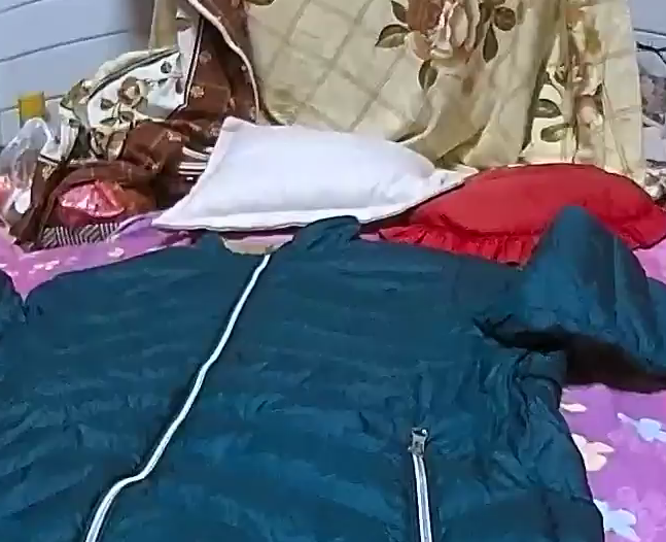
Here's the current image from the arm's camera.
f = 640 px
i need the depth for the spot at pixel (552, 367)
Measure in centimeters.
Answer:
around 44.7 centimeters
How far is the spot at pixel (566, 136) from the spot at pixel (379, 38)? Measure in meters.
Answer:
around 0.390 meters
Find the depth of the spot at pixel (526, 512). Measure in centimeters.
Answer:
around 31.0 centimeters
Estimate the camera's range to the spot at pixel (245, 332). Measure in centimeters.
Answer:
around 57.1 centimeters
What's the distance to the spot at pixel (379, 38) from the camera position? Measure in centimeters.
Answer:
around 115.3 centimeters
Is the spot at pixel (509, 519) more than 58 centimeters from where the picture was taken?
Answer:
no
